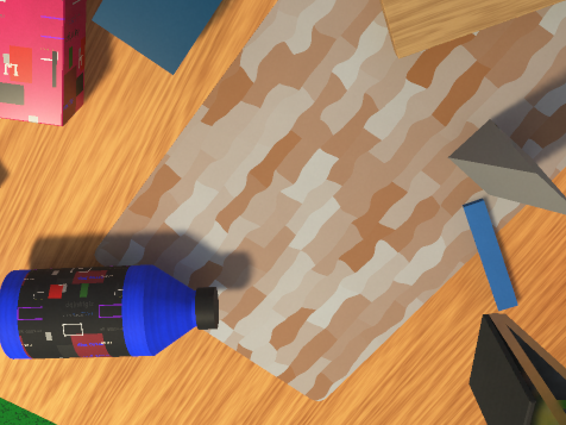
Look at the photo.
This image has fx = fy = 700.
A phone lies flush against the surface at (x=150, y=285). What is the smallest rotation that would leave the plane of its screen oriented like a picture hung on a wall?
18 degrees

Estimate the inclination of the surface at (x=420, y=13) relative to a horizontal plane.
0 degrees

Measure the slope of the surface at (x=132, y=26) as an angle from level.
0 degrees

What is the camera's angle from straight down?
25 degrees

